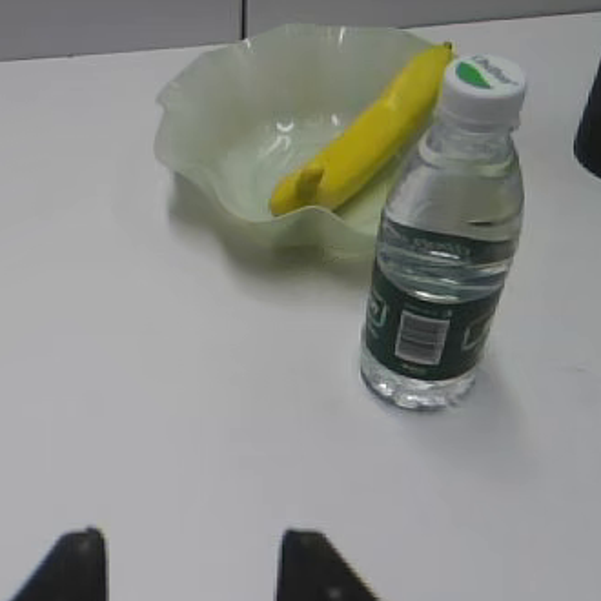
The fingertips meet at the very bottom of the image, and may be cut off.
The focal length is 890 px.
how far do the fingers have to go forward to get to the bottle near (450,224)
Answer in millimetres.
I'd say 259 mm.

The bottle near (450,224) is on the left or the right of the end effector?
Right, no doubt.

